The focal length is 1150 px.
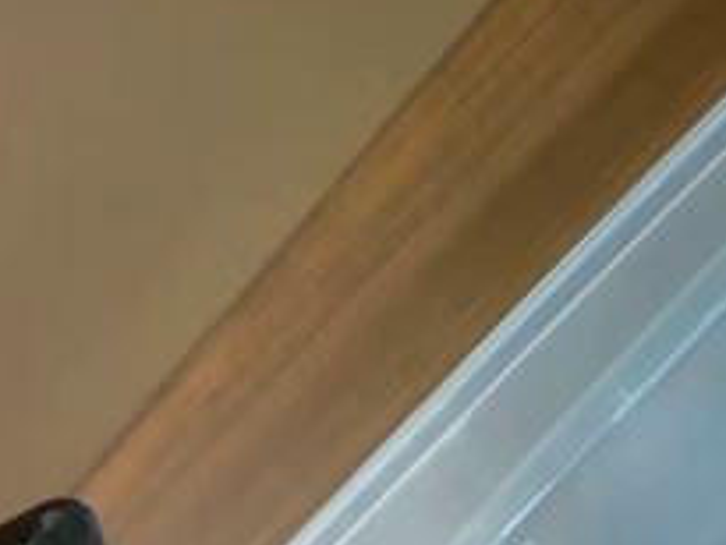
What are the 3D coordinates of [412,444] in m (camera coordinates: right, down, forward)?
(0.017, 0.051, 0.361)

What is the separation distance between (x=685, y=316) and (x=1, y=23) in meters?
0.242

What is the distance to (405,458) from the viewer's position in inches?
14.28

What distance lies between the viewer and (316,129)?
0.484m

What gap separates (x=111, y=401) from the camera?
53.6 cm

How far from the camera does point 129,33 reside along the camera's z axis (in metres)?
0.399

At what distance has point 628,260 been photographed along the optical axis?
34.1cm

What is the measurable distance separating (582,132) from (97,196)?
0.599 feet

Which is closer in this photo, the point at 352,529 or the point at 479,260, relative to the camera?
the point at 352,529

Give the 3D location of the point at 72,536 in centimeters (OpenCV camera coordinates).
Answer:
(-2.1, 2.0, 10.1)

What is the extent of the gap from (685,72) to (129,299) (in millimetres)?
238

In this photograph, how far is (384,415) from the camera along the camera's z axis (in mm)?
489

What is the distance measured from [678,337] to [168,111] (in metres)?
0.200

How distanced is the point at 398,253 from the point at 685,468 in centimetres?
15.8

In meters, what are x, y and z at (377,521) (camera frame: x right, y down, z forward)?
(0.007, 0.077, 0.381)

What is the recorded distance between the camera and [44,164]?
42.1 centimetres

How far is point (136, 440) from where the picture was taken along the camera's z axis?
558mm

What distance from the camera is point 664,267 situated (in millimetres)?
370

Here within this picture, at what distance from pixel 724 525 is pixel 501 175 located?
0.555ft
